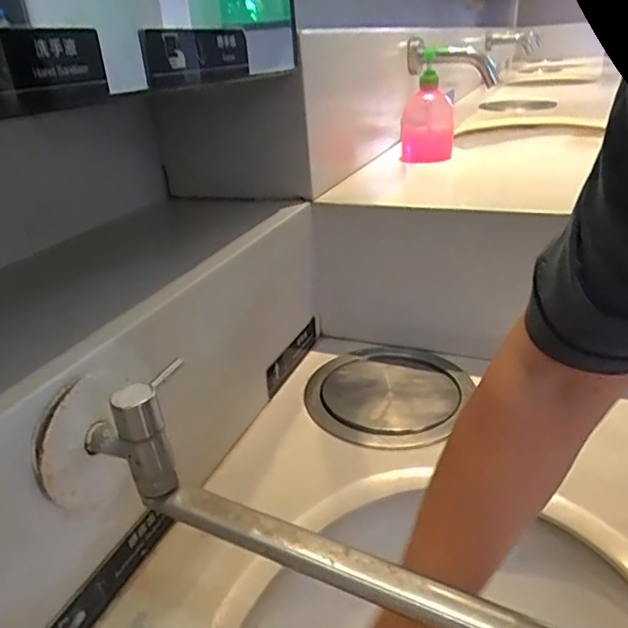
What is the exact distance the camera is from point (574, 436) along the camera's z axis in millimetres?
360

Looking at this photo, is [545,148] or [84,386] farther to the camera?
[545,148]

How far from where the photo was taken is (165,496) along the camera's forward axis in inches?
14.43

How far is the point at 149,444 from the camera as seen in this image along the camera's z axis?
0.348m

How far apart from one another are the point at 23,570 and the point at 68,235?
368mm

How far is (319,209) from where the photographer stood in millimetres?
694

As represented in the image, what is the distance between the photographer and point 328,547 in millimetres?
333

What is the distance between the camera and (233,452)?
22.08 inches

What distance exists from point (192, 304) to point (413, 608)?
0.298 m

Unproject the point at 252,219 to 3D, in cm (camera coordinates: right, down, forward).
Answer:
(-7.9, -12.1, 69.8)

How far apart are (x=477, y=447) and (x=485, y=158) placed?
3.339 ft

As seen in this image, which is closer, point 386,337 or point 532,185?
point 386,337

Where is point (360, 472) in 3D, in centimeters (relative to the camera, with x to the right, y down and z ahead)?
(4.6, 15.7, 54.1)

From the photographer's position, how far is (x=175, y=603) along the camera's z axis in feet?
1.393

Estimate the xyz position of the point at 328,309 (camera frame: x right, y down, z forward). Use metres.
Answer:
(0.019, -0.006, 0.722)

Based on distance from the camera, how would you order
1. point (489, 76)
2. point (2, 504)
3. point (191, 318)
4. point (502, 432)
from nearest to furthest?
1. point (2, 504)
2. point (502, 432)
3. point (191, 318)
4. point (489, 76)

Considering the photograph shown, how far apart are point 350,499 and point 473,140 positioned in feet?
3.238

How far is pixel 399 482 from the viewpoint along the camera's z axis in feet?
1.727

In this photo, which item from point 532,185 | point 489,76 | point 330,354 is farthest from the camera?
point 532,185

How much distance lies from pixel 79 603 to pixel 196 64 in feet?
1.392

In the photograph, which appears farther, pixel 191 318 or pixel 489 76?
pixel 489 76

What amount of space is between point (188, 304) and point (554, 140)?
3.492 ft

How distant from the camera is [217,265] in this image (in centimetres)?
51.8
